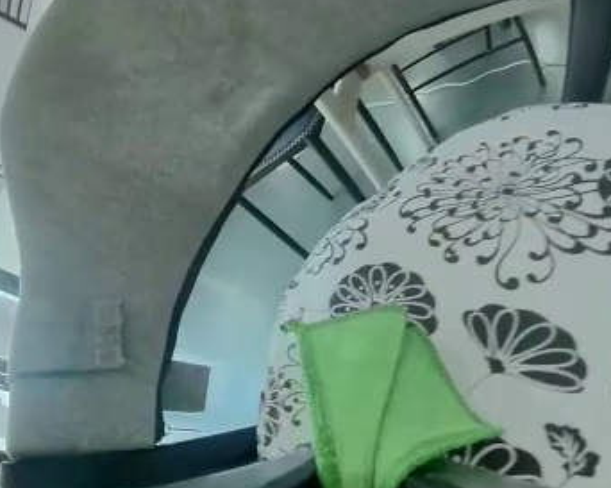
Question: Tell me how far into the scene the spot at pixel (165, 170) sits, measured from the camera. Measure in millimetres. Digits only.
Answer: 237

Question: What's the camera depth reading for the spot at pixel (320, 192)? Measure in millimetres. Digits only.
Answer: 1133

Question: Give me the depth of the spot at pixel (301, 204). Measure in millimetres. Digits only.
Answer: 1306

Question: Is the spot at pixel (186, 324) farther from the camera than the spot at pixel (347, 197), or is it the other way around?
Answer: spot at pixel (186, 324)

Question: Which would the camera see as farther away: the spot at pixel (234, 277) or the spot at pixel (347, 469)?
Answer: spot at pixel (234, 277)

